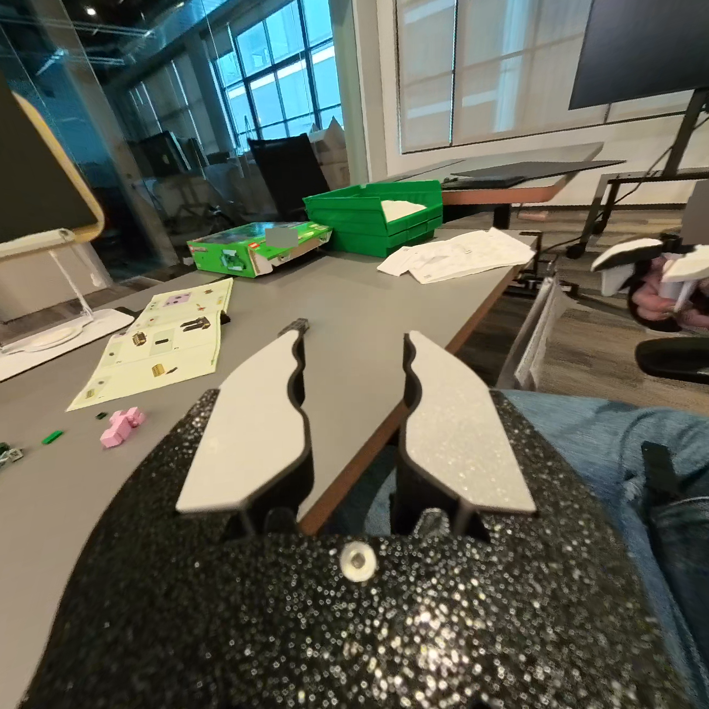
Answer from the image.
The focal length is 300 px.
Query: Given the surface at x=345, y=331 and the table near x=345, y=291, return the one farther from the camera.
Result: the table near x=345, y=291
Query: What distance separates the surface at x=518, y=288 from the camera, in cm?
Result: 183.6 cm
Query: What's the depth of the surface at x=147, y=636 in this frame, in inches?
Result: 1.6 in
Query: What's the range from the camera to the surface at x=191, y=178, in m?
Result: 3.782 m
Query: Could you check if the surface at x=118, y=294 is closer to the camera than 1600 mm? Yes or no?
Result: no
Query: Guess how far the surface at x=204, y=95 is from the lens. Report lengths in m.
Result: 4.717 m
